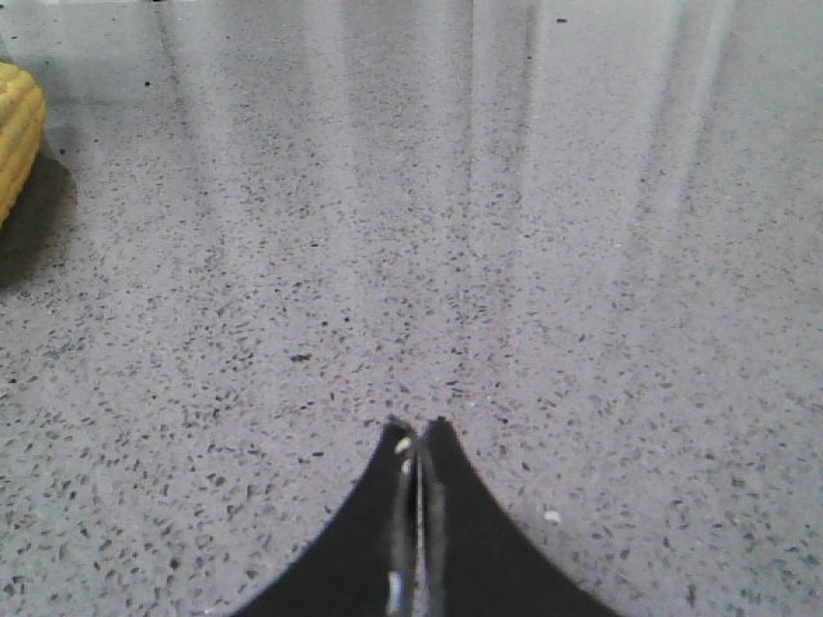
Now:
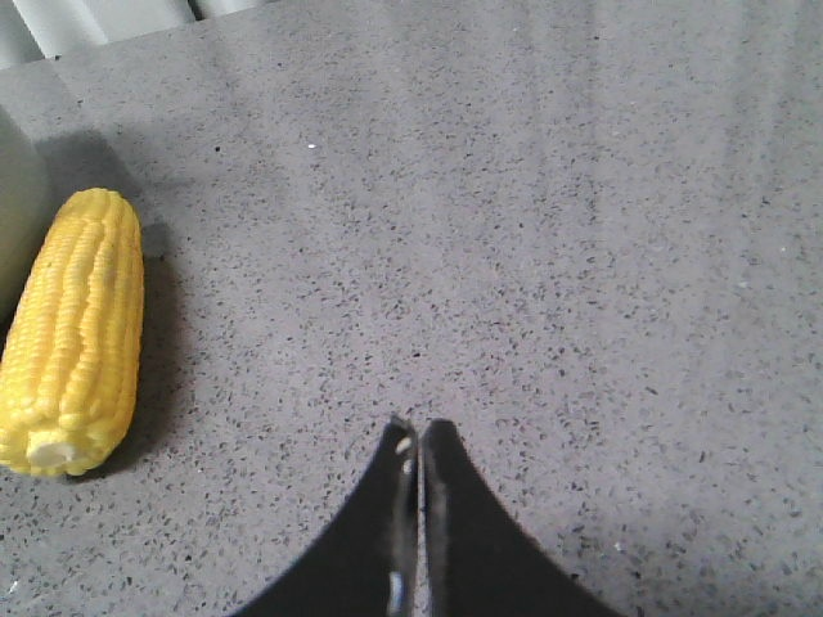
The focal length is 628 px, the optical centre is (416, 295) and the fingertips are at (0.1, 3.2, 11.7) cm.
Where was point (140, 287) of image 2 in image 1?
[31, 152]
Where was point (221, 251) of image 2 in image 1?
[127, 154]
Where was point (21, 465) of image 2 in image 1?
out of view
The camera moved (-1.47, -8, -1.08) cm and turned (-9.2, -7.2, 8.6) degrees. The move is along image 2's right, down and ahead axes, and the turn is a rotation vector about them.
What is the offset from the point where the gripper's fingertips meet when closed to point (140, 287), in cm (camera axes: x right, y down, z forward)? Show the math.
Same point in image 1: (31, 152)
Lens distortion: small
With the camera's turn undone = (31, 152) rotated by (9.2, 7.2, -8.6) degrees = (95, 108)
Parallax in y = 108 − 287 = -179 px
Pixels from centre = 108 − 295 = -187 px
Depth = (focal length × move down − pixels from centre × move ahead) ÷ parallax = (628 × (-8) − (-187) × (-1.08)) ÷ (-179) = (-5024 − 201.96) ÷ (-179) = -5225.96 ÷ (-179) = 29.2 cm
Right of the camera = (x − centre x) × depth ÷ focal length = (140 − 416) × 29.2 ÷ 628 = -12.8 cm
Down from the camera = (y − centre y) × depth ÷ focal length = (287 − 295) × 29.2 ÷ 628 = -0.4 cm
From the fingertips = (right, down, depth) − fingertips = (-12.8, -0.4, 29.2) − (0.1, 3.2, 11.7) = (-12.9, -3.6, 17.5) cm
Between the fingers? no
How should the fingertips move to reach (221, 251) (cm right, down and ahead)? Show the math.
Same point in image 1: (127, 154)
Lens distortion: small
With the camera's turn undone = (127, 154) rotated by (9.2, 7.2, -8.6) degrees = (183, 93)
Parallax in y = 93 − 251 = -158 px
Pixels from centre = 93 − 295 = -202 px
Depth = (focal length × move down − pixels from centre × move ahead) ÷ parallax = (628 × (-8) − (-202) × (-1.08)) ÷ (-158) = (-5024 − 218.16) ÷ (-158) = -5242.16 ÷ (-158) = 33.2 cm
Right of the camera = (x − centre x) × depth ÷ focal length = (221 − 416) × 33.2 ÷ 628 = -10.3 cm
Down from the camera = (y − centre y) × depth ÷ focal length = (251 − 295) × 33.2 ÷ 628 = -2.3 cm
From the fingertips = (right, down, depth) − fingertips = (-10.3, -2.3, 33.2) − (0.1, 3.2, 11.7) = (-10.4, -5.5, 21.5) cm
Between the fingers? no
